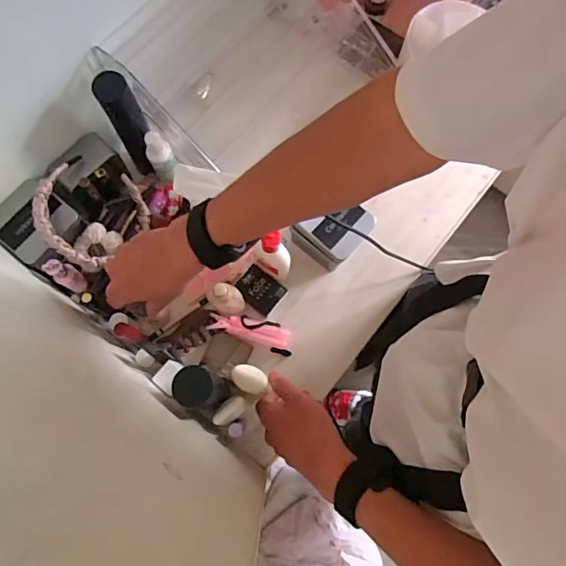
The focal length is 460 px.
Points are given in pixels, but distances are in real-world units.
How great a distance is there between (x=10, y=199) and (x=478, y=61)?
553 millimetres

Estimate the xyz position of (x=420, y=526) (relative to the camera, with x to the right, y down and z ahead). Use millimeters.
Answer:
(110, 195, 367)

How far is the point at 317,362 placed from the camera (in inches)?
24.38

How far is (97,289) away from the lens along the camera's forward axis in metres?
0.614

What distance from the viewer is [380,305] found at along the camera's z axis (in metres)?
0.644

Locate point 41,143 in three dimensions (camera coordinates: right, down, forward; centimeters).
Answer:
(-30.1, -17.3, 57.0)

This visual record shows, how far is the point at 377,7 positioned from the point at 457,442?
2.319 feet

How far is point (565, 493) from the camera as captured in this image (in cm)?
22.3

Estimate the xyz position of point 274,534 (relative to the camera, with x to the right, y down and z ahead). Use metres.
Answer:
(-0.017, 0.500, 0.910)

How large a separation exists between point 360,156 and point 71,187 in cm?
42.6

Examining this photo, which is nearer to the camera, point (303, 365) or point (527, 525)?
point (527, 525)

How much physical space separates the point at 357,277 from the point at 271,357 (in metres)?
0.171

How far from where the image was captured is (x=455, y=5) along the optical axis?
26.23 inches

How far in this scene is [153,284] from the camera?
455 millimetres

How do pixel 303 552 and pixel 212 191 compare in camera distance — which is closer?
pixel 212 191

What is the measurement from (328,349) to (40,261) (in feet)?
1.252

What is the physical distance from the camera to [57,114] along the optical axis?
559mm

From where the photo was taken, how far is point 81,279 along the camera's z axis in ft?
1.967

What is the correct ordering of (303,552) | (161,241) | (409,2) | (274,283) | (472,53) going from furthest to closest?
(303,552)
(409,2)
(274,283)
(161,241)
(472,53)

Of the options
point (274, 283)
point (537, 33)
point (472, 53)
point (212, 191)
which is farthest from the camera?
point (274, 283)

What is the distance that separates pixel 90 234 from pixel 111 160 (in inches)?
4.21

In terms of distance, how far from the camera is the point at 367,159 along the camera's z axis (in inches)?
12.72

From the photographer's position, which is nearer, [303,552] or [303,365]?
[303,365]
